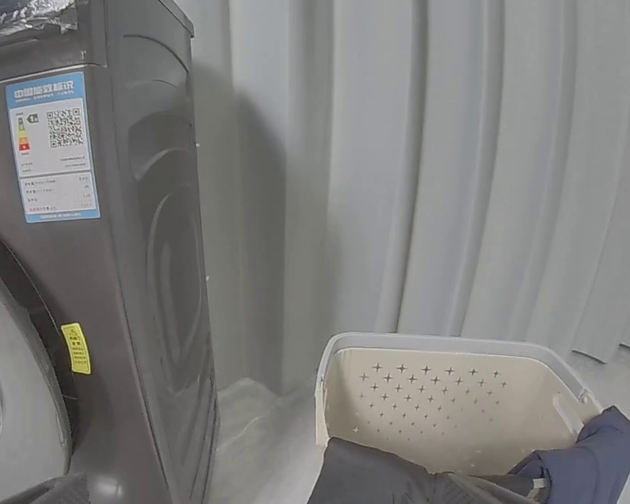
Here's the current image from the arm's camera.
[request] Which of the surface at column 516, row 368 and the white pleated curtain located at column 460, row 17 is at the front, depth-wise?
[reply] The surface at column 516, row 368 is nearer.
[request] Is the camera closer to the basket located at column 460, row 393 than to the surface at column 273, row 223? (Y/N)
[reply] Y
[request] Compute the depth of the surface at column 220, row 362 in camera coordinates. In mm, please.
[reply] It's roughly 891 millimeters from the lens.
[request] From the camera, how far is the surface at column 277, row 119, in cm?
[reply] Somewhere near 72.8 centimeters.
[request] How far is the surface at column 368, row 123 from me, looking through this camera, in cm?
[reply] Somewhere near 78.8 centimeters.
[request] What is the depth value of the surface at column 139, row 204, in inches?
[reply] 12.8 inches or so.
